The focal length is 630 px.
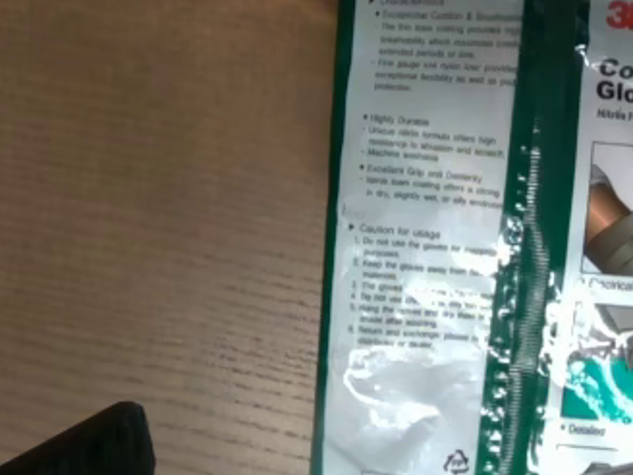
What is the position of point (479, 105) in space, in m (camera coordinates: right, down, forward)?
(0.047, -0.038, 0.176)

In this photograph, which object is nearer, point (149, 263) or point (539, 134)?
point (539, 134)

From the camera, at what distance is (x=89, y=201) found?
0.723 feet

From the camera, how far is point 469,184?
0.180m

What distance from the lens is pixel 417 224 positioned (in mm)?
187

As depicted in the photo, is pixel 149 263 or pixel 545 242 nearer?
pixel 545 242

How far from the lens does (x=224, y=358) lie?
220 millimetres

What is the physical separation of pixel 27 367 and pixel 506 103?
182 mm

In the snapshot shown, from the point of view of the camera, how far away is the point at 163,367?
8.83 inches

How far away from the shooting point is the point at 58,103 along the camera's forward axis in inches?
8.56

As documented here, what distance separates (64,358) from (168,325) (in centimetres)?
3.8

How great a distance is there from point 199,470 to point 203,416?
20 millimetres

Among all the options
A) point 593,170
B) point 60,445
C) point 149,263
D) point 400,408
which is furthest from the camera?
point 149,263

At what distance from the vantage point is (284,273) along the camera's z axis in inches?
8.34

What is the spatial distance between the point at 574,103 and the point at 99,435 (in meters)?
0.145

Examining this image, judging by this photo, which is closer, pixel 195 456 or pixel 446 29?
pixel 446 29

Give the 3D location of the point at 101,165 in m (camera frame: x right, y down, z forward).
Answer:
(-0.068, -0.024, 0.218)

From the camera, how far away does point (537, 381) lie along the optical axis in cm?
18.6

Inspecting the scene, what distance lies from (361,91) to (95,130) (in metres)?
0.089

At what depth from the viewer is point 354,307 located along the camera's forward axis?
7.75 inches

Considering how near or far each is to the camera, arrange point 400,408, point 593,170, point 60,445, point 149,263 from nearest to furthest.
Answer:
point 60,445, point 593,170, point 400,408, point 149,263

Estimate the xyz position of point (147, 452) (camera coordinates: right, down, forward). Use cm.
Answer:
(-2.6, 3.4, 10.5)

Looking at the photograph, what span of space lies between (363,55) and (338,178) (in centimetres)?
3.8
